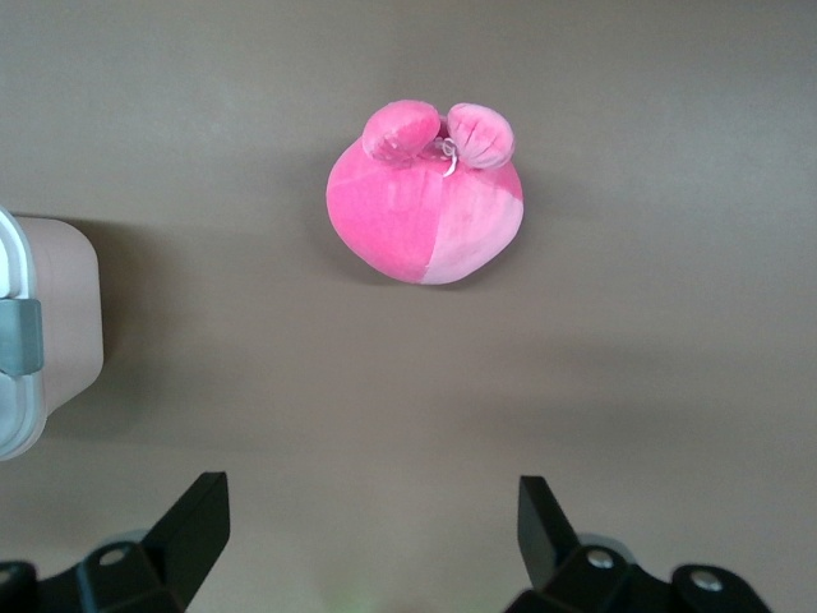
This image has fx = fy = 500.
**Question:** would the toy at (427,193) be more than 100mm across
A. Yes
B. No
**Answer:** A.

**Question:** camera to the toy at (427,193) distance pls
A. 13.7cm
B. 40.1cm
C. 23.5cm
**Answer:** B.

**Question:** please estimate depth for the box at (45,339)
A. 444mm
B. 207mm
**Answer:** A.

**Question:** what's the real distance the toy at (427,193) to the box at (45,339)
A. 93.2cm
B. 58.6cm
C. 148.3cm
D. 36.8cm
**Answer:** D.

